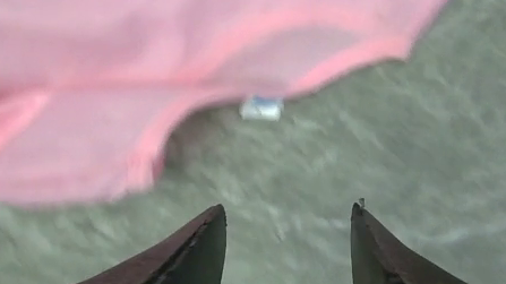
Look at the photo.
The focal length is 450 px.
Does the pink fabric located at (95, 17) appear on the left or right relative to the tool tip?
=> left
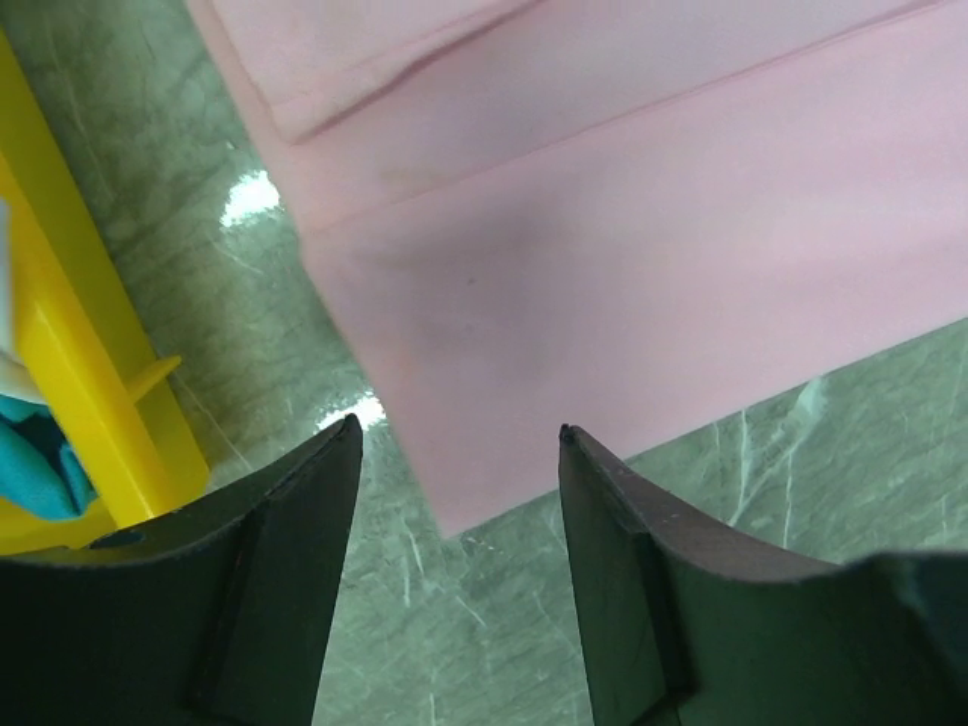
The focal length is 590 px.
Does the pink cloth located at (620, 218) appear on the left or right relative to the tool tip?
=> right
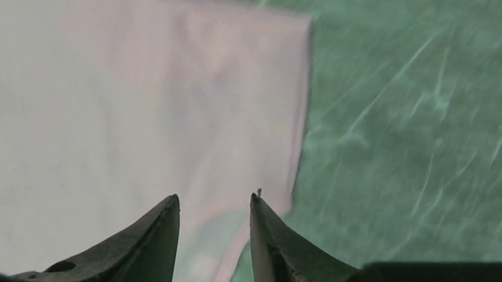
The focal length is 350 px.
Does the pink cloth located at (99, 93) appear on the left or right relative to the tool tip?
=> left
